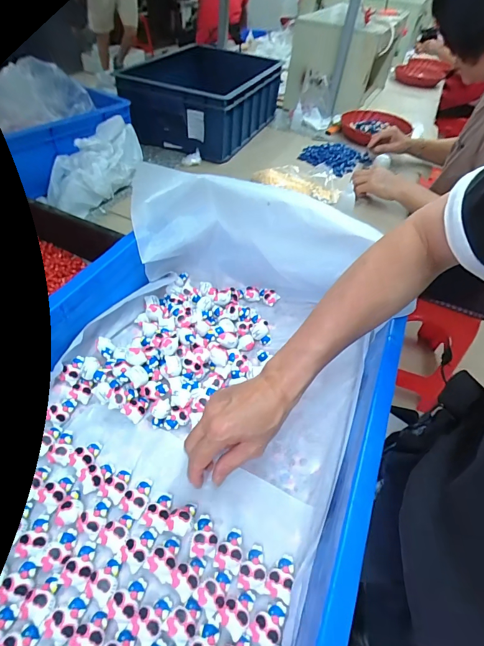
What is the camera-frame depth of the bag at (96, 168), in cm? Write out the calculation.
Edges: (38, 200), (133, 128)
True span across the line of sight ≈ 27.4 cm
Span in the image = √((133 − 38)² + (200 − 128)²) = 119 px
Focal length ≈ 350 px
Depth = focal length × true span / span in the image = 350 × 27.4 / 119 = 80.6 cm
